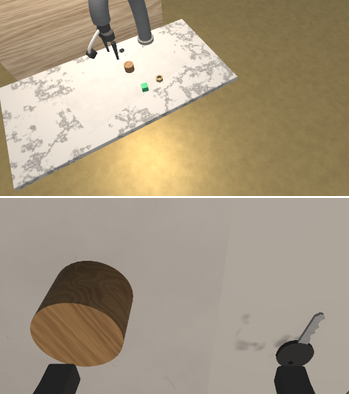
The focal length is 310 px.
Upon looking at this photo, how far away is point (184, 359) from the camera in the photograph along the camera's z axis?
23.3 cm

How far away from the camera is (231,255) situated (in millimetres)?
176

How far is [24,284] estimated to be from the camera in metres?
0.19

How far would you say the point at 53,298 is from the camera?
0.16 m

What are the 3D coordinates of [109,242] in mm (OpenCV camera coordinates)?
(-36, -29, 174)

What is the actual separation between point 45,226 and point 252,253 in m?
0.11

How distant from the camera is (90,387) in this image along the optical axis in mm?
257

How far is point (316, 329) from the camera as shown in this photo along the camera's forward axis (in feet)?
0.68

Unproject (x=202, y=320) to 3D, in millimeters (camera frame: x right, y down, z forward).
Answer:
(19, 16, 208)

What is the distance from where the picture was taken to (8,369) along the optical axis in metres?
0.25

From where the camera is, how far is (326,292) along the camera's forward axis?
19.1 centimetres

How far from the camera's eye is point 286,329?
21.2cm

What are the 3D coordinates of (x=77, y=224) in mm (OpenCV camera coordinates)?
(-51, -38, 168)
